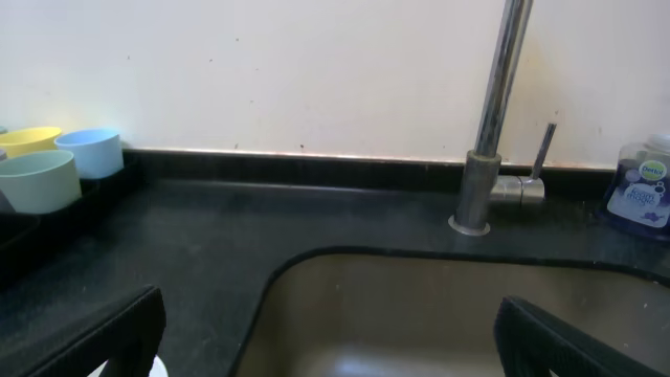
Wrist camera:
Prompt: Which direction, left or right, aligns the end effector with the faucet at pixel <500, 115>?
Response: Right

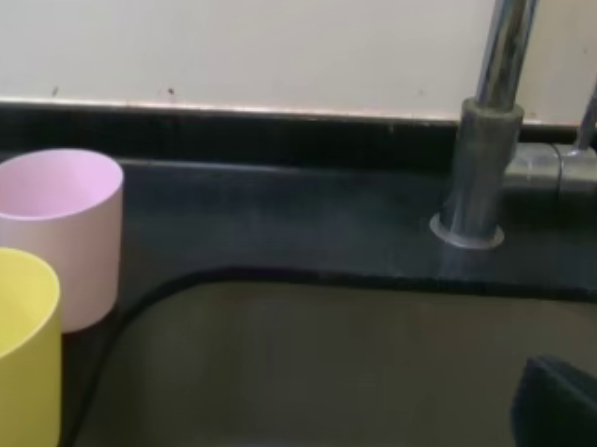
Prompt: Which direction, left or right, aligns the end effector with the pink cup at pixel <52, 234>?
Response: Left

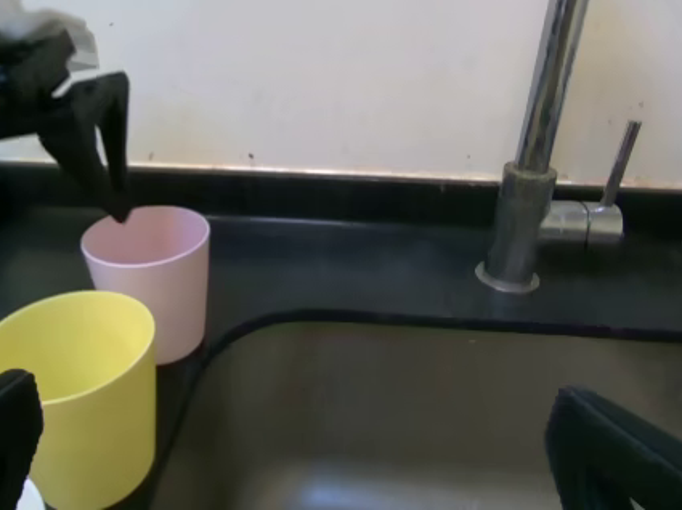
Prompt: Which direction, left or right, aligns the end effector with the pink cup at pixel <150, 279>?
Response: Left

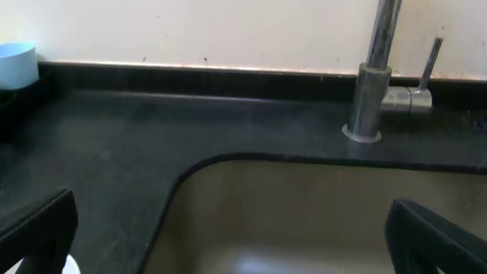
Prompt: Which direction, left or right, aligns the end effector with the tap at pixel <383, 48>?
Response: Right

